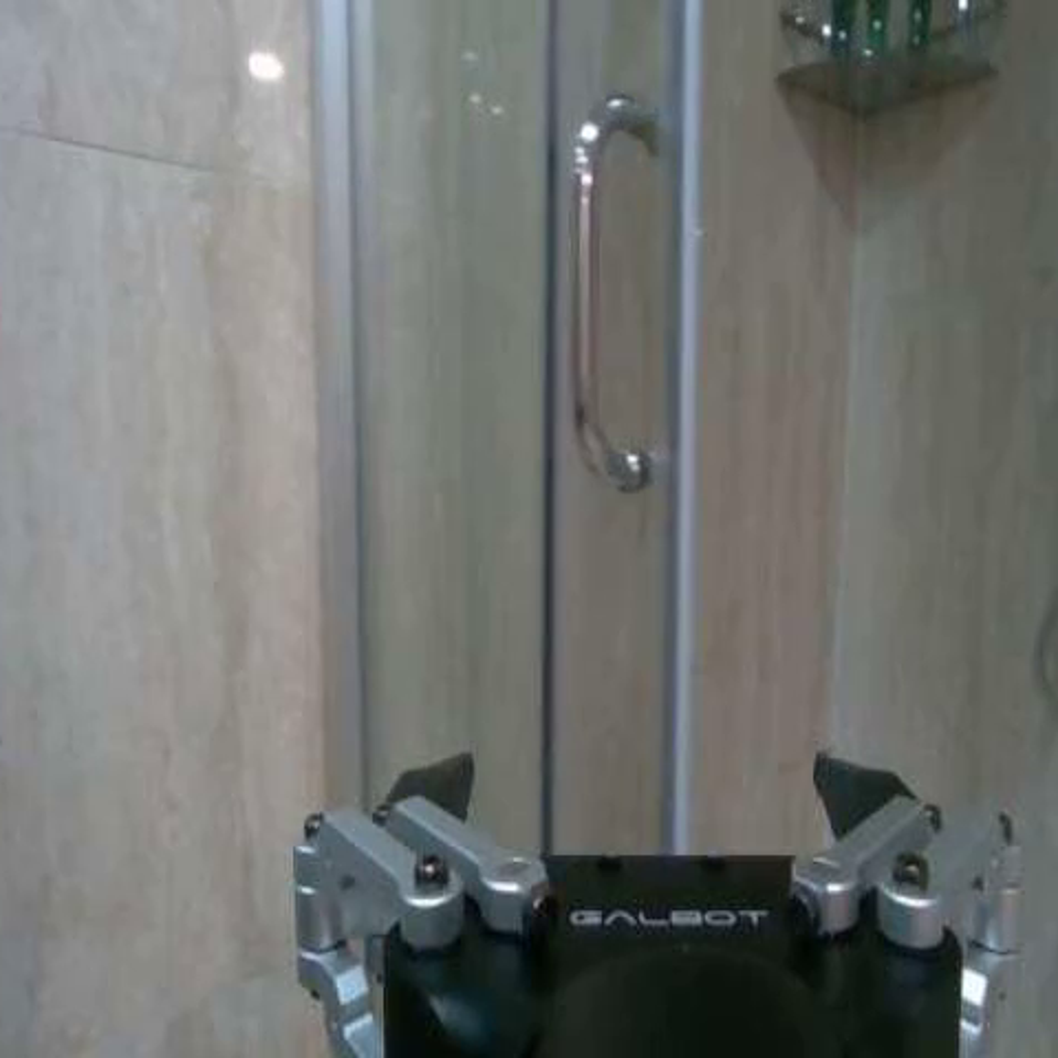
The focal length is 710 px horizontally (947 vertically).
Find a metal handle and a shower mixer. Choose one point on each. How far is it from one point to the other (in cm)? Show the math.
Metal handle: pixel (624, 468), depth: about 40.7 cm
Shower mixer: pixel (448, 946), depth: about 13.0 cm
Difference across the image: about 9.4 cm
Depth difference = 40.7 - 13.0 = 27.7 cm
Straight-line distance = sqrt(difference across the image^2 + depth difference^2) = sqrt(9.4^2 + 27.7^2) = 29.3 cm
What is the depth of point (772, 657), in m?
1.17
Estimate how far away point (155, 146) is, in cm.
60.0
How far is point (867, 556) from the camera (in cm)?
119.8
